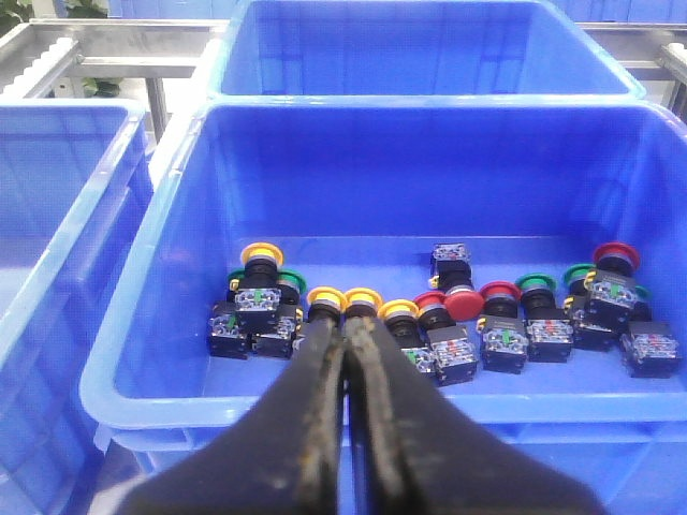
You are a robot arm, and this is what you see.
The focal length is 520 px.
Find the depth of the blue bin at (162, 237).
34.5 centimetres
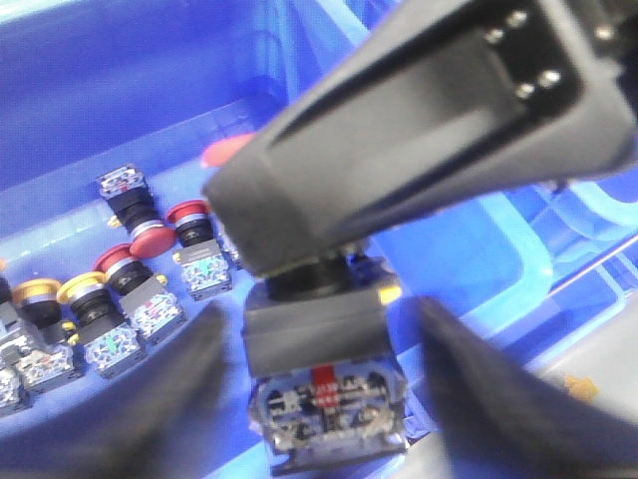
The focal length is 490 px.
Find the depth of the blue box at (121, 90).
40.8 centimetres
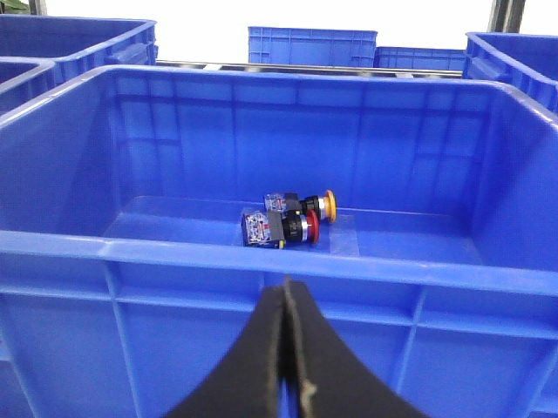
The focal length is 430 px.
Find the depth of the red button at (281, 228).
43.9 centimetres
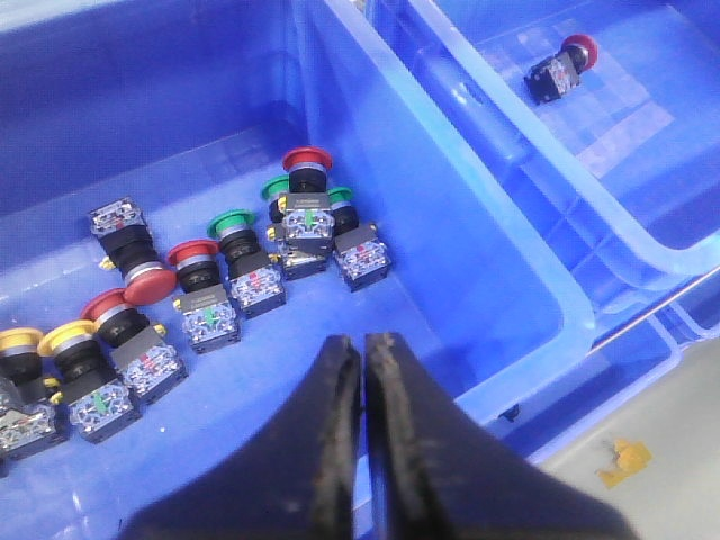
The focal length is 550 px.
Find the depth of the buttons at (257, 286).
39.8 centimetres
